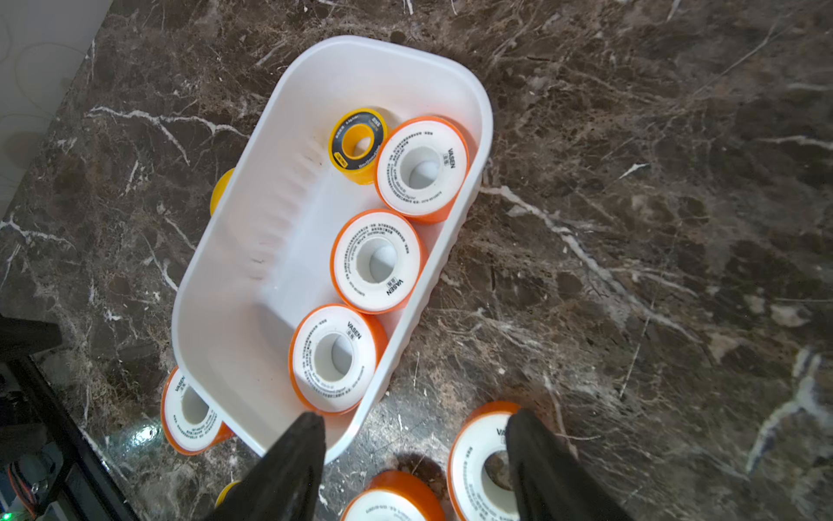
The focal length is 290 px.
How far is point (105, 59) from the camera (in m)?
0.409
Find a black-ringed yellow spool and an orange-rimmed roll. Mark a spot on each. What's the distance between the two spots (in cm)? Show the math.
Black-ringed yellow spool: pixel (360, 133), depth ~ 23.8 cm
Orange-rimmed roll: pixel (397, 496), depth ~ 18.4 cm
Difference across the image ~ 23.7 cm
Depth difference = 23.8 - 18.4 = 5.4 cm
Distance = sqrt(difference across the image**2 + depth difference**2) = sqrt(23.7**2 + 5.4**2) = 24.3 cm
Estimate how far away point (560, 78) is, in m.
0.219
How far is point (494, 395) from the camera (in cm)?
19.9
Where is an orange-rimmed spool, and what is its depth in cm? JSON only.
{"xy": [195, 429], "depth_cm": 23.9}
